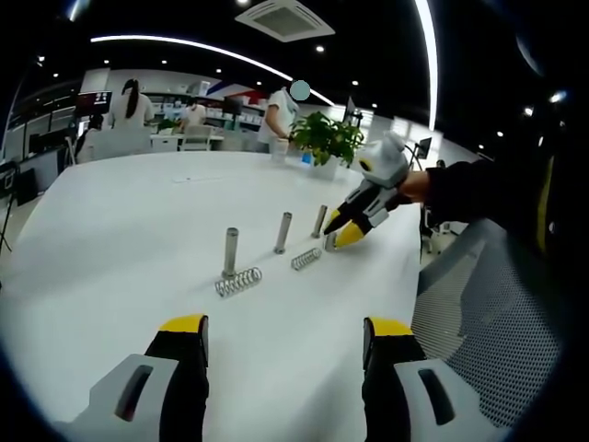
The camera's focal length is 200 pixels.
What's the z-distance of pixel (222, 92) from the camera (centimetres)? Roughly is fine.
Around 439 centimetres.

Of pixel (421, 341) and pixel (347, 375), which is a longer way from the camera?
Pixel (421, 341) is the farther one.

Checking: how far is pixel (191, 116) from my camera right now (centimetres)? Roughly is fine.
I'd estimate 313 centimetres.

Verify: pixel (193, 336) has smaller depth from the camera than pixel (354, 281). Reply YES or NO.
YES

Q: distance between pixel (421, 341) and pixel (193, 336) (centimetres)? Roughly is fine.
Roughly 24 centimetres in a straight line.

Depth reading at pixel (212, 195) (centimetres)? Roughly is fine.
41 centimetres from the camera.

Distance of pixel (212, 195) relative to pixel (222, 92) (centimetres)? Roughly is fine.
About 582 centimetres apart.

